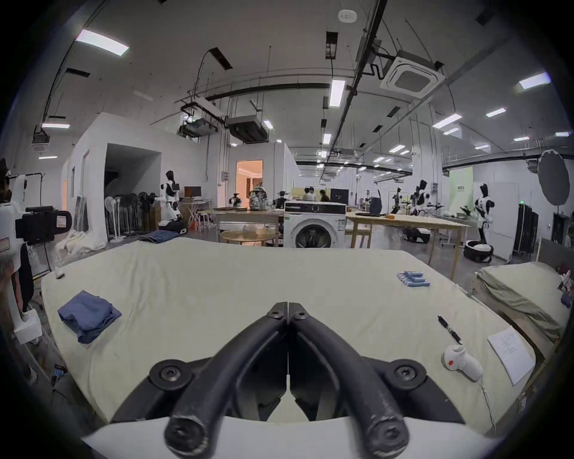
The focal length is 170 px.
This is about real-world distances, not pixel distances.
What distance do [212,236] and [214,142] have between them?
14.197ft

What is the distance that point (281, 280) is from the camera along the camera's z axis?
67.7 cm

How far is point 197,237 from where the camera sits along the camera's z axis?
3.56 meters

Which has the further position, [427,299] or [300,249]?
[300,249]

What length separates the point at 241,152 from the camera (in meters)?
6.46

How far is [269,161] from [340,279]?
6500mm

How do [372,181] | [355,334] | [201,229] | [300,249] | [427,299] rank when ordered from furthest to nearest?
[372,181] → [201,229] → [300,249] → [427,299] → [355,334]

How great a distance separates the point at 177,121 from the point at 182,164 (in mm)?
2008

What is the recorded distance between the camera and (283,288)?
615 mm

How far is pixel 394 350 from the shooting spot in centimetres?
28.6

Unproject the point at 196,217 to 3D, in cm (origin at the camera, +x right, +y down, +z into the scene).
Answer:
(-268.3, -35.4, 457.2)

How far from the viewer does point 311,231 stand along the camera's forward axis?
1.67 metres

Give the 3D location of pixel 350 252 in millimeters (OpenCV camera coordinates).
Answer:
(403, 144, 1024)

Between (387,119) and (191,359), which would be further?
(387,119)

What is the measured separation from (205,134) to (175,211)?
382.2 cm

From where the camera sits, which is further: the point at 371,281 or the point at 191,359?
the point at 371,281

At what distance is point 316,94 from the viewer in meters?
5.54

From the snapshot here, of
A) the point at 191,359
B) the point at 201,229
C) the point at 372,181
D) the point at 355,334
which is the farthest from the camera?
the point at 372,181

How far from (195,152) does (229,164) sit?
5.071ft

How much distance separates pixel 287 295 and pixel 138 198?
5.42m

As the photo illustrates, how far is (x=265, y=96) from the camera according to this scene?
5.76 metres

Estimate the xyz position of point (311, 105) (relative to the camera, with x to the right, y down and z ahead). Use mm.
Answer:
(1107, -5710, 6414)

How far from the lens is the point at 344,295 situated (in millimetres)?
561
